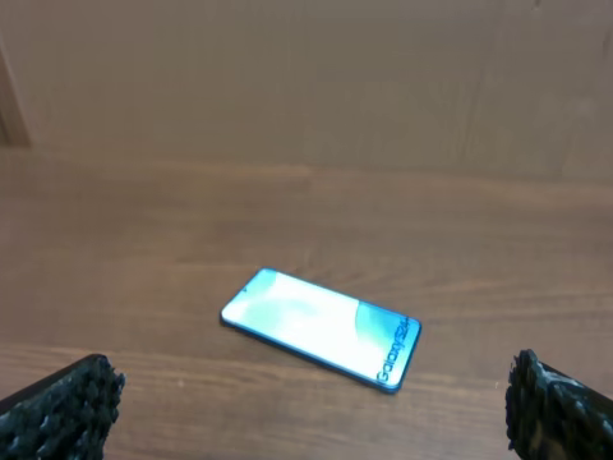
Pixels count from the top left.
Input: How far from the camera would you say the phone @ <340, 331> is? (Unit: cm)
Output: 33.5 cm
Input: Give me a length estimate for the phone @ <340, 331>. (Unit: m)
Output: 0.155 m
